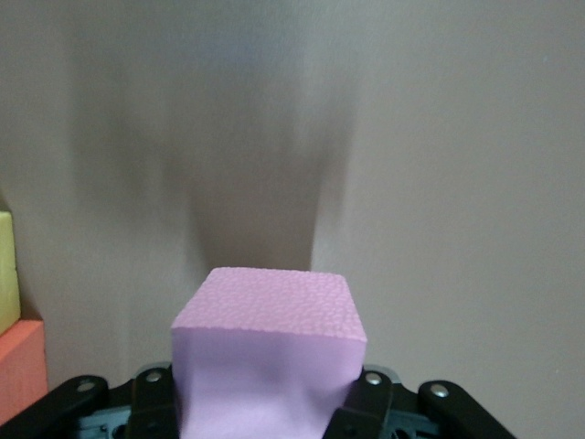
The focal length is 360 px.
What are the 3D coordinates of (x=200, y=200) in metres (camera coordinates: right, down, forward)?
(-0.053, -0.013, 0.197)

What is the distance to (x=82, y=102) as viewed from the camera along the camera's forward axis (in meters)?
0.18

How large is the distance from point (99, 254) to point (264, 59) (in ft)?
0.46

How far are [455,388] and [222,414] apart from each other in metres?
0.07

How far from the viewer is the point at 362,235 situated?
0.707 feet

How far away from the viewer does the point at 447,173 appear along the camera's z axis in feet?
0.69

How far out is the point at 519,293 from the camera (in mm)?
242

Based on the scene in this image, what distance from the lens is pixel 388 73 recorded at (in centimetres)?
19.2

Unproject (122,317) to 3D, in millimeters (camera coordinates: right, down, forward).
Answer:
(-103, 56, 210)

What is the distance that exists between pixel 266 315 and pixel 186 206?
10.3cm

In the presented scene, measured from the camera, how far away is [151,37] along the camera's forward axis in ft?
0.56

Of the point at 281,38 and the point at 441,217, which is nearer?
the point at 281,38

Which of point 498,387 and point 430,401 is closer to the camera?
point 430,401

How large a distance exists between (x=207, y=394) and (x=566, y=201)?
0.24 m

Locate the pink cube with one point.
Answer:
(270,347)

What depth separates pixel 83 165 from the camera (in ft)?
0.60

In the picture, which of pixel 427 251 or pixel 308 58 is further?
pixel 427 251

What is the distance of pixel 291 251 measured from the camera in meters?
0.21
